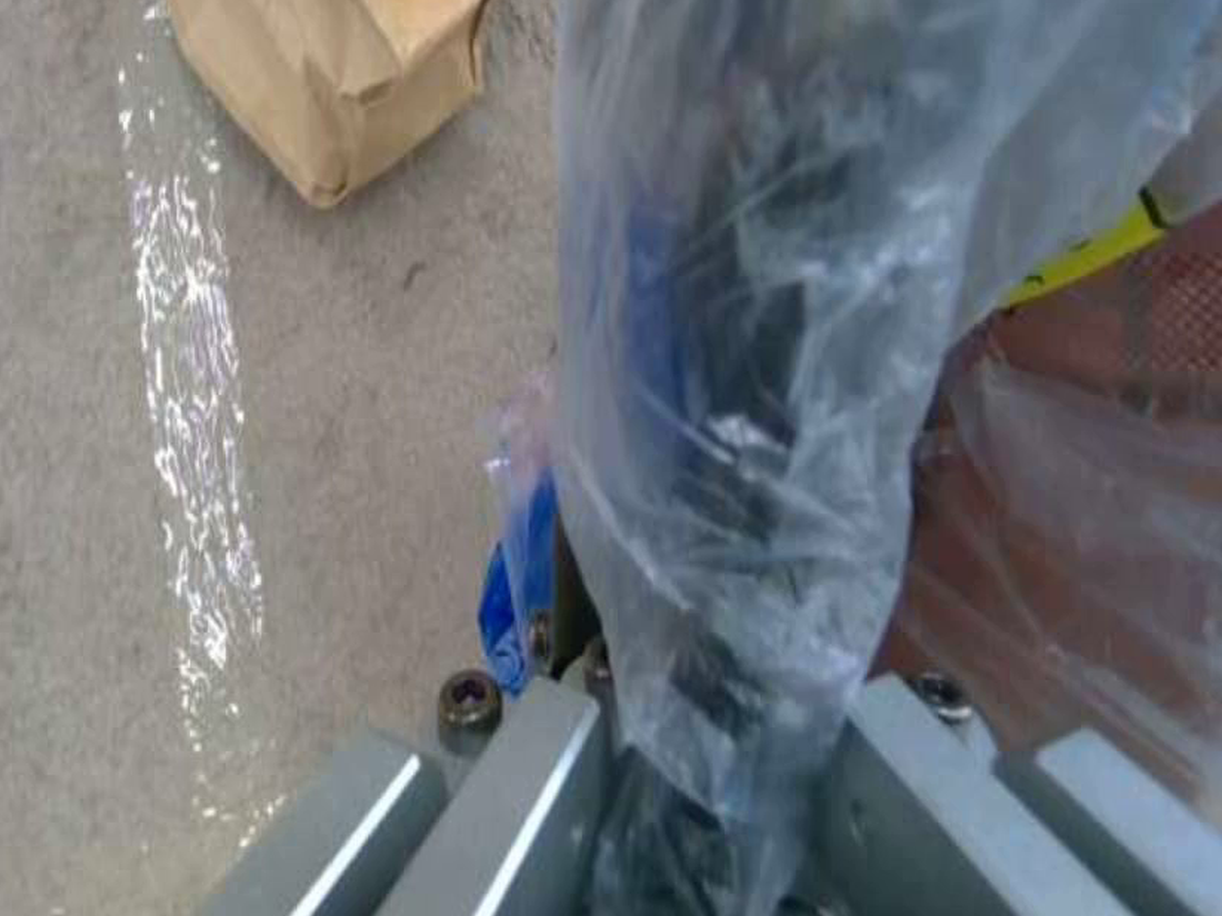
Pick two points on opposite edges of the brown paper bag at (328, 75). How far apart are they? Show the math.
Real size ~ 12.7 cm
Edges: (199, 75), (480, 75)
Size in the image = 480 - 199 = 281 px
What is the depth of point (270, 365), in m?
0.356
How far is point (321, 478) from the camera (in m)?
0.364
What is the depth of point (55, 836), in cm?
34.2
